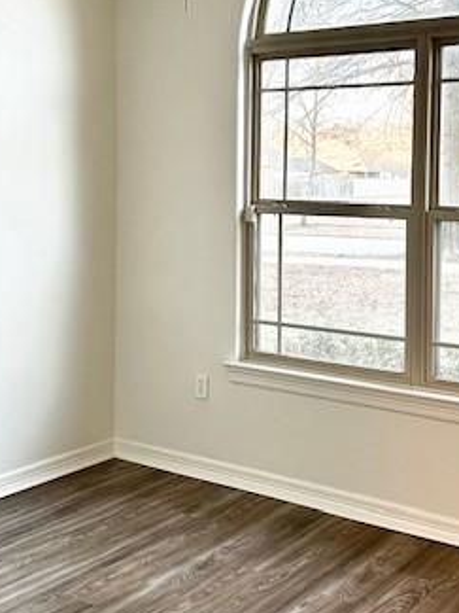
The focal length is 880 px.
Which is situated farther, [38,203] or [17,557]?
[38,203]

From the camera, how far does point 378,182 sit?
12.7ft

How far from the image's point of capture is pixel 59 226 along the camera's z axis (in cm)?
439

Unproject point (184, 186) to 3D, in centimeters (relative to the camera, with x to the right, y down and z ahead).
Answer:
(-23, -60, 438)

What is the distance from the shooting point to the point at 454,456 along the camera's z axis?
373cm

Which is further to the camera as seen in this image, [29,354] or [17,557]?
[29,354]

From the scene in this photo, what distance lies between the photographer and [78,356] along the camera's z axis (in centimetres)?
460

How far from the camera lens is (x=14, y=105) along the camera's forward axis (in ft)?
13.3

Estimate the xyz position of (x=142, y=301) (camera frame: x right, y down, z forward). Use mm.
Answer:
(-453, -30, 4639)

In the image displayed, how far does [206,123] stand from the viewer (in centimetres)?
425

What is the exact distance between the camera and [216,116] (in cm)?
421

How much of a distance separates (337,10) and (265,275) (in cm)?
129

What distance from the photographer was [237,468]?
173 inches

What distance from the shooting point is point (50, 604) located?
3244 mm

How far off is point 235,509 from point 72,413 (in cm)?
104

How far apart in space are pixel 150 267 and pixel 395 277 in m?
1.34

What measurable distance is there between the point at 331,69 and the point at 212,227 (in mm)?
963

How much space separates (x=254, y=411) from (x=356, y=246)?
37.1 inches

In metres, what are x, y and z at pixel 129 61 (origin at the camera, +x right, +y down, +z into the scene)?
(-0.52, -1.27, 4.48)

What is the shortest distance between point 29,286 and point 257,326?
112cm
